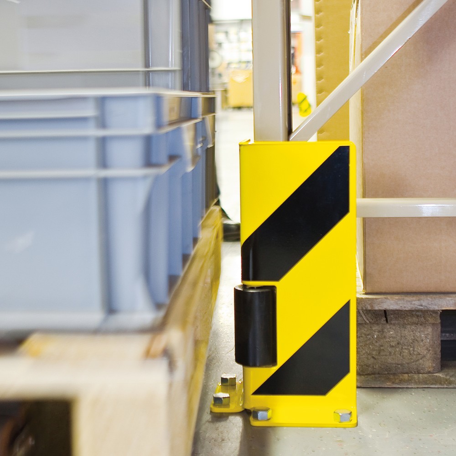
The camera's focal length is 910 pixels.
Measured side to side, is the black rubber roller larger than 0.1 m? Yes or no?

No

I'd like the real length of the black rubber roller, please. Give it in m. A rough figure will do. Number only.

0.1

